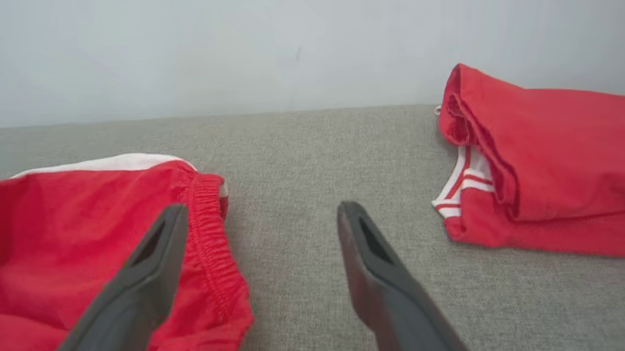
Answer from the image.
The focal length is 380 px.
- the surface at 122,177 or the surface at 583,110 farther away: The surface at 583,110.
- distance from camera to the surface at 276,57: 19 in.
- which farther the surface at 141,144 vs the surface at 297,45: The surface at 297,45.
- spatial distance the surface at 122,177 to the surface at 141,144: 5 in.
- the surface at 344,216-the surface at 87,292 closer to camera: The surface at 344,216.
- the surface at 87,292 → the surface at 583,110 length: 13 in.
